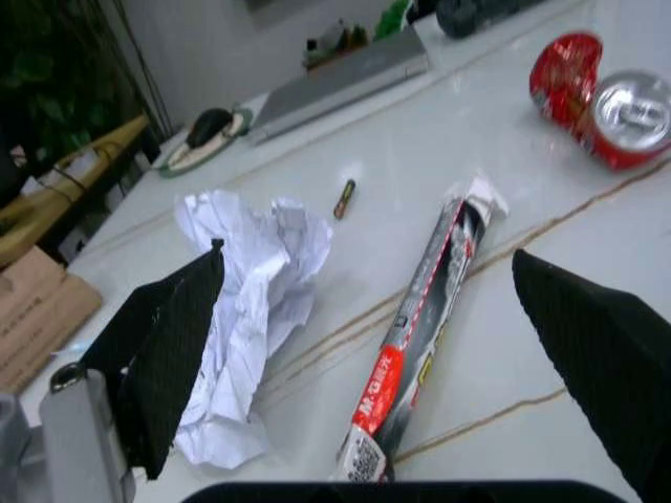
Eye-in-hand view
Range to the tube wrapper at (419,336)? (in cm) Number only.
18.6
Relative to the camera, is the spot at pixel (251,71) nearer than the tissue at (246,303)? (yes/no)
No.
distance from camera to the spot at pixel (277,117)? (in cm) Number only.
54.6
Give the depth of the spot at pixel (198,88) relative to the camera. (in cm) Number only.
245.0
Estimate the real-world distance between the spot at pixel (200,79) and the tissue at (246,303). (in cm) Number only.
255.3
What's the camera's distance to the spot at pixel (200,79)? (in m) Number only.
2.419
